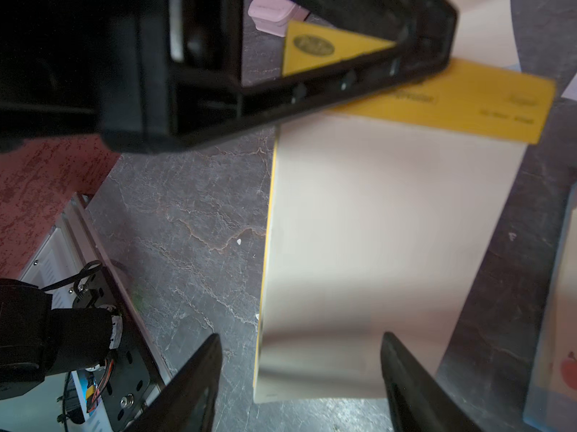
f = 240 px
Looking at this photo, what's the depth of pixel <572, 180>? 16.3 centimetres
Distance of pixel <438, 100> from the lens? 7.4 centimetres
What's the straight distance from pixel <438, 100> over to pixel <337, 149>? 3.4 centimetres
